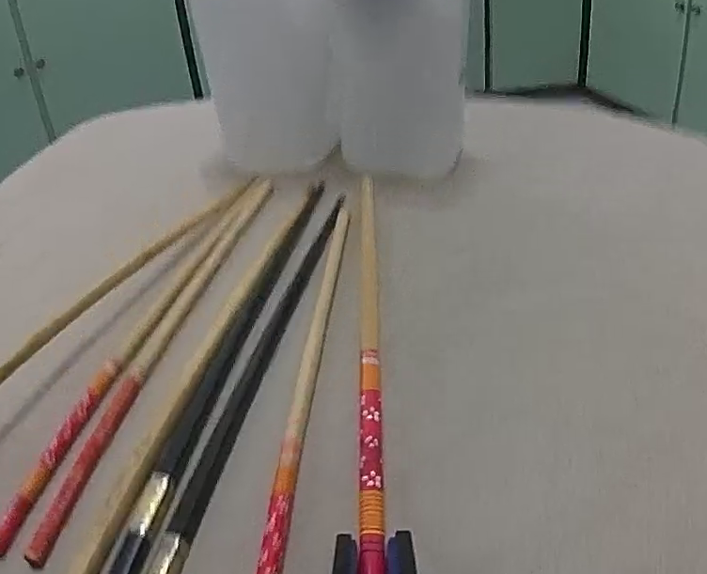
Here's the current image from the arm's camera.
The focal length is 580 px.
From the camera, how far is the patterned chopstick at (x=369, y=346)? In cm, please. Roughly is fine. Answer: It's about 20 centimetres away.
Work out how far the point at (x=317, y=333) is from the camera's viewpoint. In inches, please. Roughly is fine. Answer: 8 inches from the camera.
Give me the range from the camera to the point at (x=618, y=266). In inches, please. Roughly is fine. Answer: It's about 9 inches away.
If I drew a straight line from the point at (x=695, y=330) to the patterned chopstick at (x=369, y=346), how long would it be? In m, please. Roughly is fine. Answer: It comes to 0.13 metres.
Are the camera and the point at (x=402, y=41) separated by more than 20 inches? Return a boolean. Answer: false
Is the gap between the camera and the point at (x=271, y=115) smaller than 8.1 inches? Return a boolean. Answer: false
